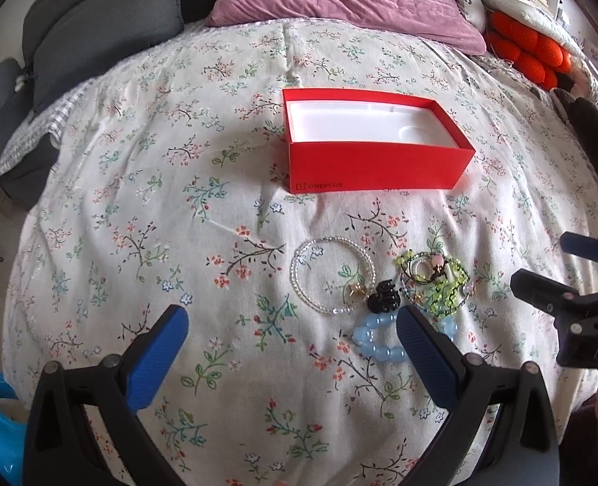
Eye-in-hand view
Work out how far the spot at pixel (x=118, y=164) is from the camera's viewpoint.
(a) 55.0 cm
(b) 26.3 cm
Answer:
b
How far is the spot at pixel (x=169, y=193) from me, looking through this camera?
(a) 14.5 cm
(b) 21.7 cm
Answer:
b
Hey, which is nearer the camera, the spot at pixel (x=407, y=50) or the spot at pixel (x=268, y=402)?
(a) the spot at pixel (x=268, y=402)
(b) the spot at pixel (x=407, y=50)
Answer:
a
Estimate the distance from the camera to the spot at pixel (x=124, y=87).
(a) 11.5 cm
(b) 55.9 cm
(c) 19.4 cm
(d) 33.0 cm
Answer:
d
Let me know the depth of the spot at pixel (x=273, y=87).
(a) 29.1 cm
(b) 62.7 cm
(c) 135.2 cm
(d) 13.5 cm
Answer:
a
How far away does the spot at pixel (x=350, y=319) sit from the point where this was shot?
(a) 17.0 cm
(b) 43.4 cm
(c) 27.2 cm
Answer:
a
